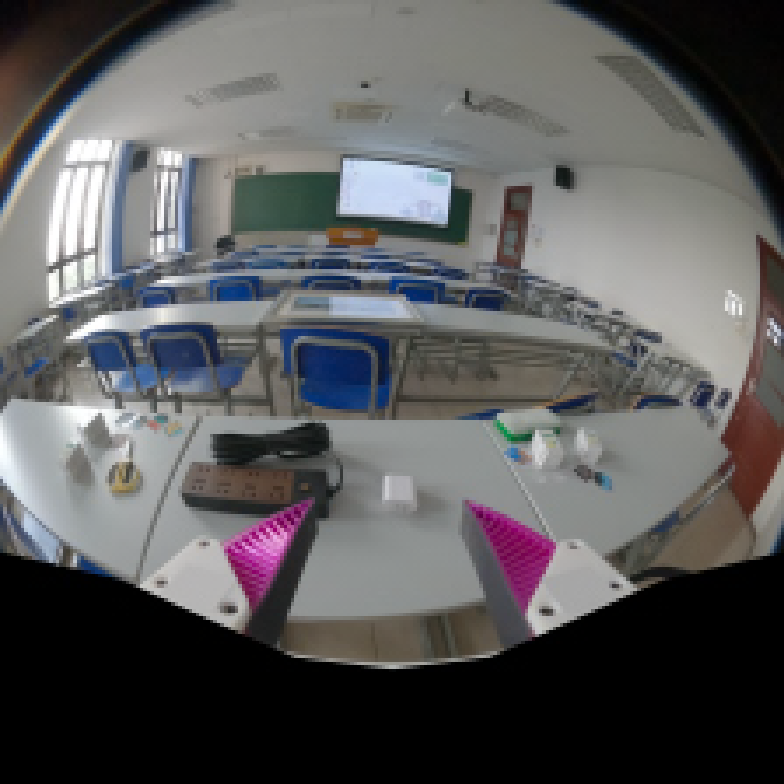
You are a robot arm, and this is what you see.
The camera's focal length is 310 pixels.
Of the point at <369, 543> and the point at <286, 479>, the point at <286, 479> is higher.
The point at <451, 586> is zero inches above the table.
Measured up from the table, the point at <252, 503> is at one inch.
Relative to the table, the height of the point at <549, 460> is one inch.
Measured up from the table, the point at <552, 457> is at one inch.
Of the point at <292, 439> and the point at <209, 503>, the point at <292, 439> is higher.
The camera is fourteen inches above the table.
